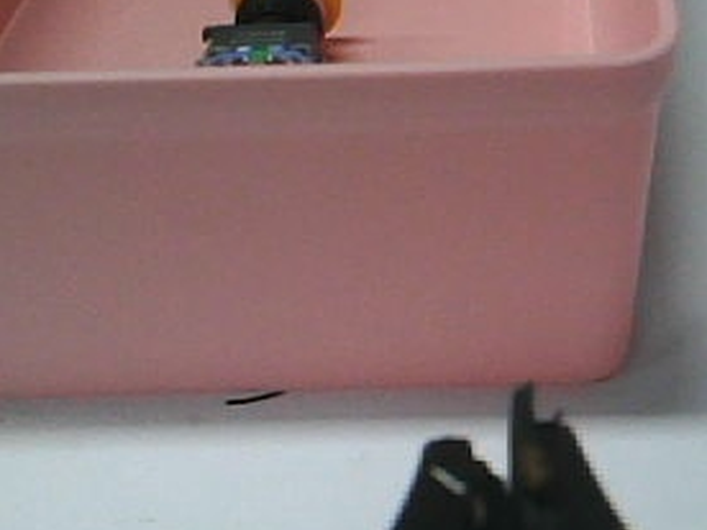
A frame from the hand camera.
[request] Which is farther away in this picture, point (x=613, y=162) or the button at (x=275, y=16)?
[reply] the button at (x=275, y=16)
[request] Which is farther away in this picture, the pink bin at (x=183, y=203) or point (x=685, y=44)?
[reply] point (x=685, y=44)
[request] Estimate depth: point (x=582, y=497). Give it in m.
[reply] 0.097 m
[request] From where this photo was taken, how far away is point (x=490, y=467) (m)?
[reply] 0.104 m
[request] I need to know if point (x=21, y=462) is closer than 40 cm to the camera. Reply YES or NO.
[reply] YES
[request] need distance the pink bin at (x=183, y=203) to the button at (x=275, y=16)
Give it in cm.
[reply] 14.9 cm
